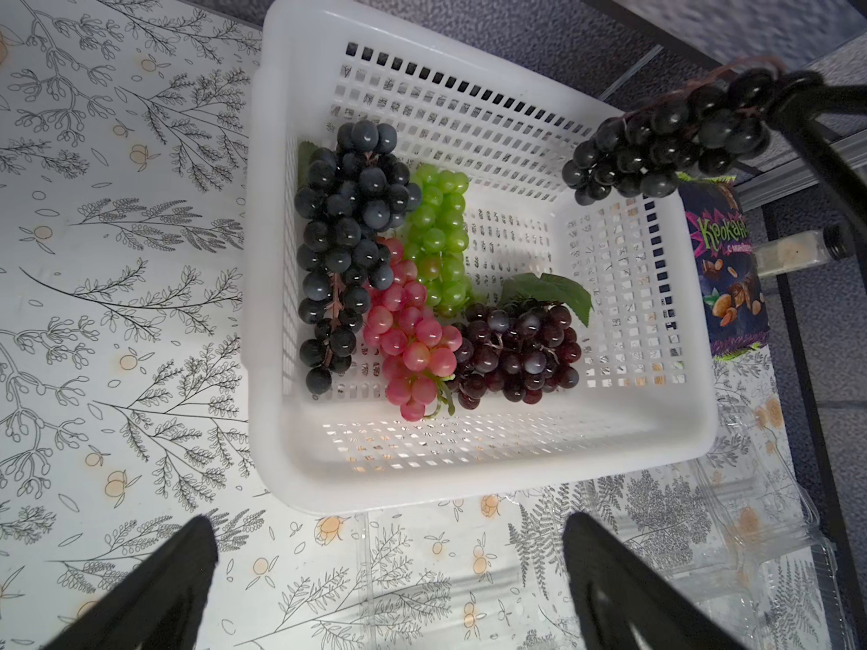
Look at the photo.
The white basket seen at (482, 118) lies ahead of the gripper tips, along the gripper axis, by 10 in.
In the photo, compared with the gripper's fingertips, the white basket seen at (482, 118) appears higher.
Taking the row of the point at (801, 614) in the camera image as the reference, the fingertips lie above it.
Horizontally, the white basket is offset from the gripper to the right.
